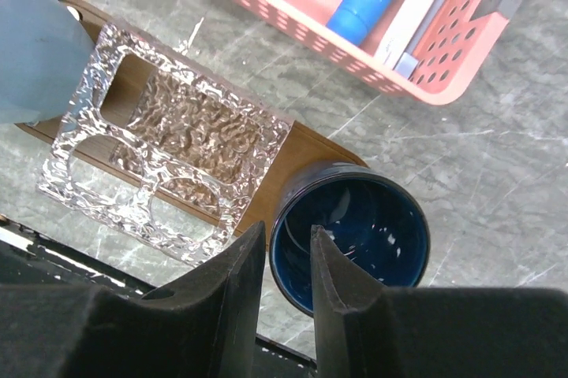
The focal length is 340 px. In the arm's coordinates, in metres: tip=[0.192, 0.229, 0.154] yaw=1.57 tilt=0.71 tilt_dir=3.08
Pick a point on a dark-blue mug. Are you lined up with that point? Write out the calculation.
Dark-blue mug: at (341, 197)
Spot straight below the gripper: (285, 213)
Gap right in the picture ≈ 0.043 m
Gap up in the picture ≈ -0.007 m, after correcting for the viewing angle (in raw pixels, the point is above the landing spot)
Picture right, in the arm's axes = (cos(yaw), sin(yaw)) = (cos(1.57), sin(1.57)) = (0.001, 1.000)
Picture up, in the arm's axes = (-sin(yaw), cos(yaw)) = (-1.000, 0.001)
Move = gap right × picture right + gap up × picture up = 0.043 × (0.001, 1.000) + (-0.007) × (-1.000, 0.001) = (0.007, 0.043) m
Target = tip + move = (0.192, 0.229) + (0.007, 0.043) = (0.199, 0.272) m
Length of the move = √(0.007² + 0.043²) = 0.044 m
Lined up (within 0.02 m)? 0.044 ≥ 0.02, so no
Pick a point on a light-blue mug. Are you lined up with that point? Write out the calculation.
Light-blue mug: at (24, 41)
Spot straight below the gripper: (285, 213)
Gap right in the picture ≈ -0.115 m
Gap up in the picture ≈ 0.082 m
Picture right, in the arm's axes = (cos(yaw), sin(yaw)) = (cos(1.57), sin(1.57)) = (0.001, 1.000)
Picture up, in the arm's axes = (-sin(yaw), cos(yaw)) = (-1.000, 0.001)
Move = gap right × picture right + gap up × picture up = -0.115 × (0.001, 1.000) + 0.082 × (-1.000, 0.001) = (-0.082, -0.115) m
Target = tip + move = (0.192, 0.229) + (-0.082, -0.115) = (0.110, 0.114) m
Length of the move = √((-0.082)² + (-0.115)²) = 0.141 m
Lined up (within 0.02 m)? 0.141 ≥ 0.02, so no
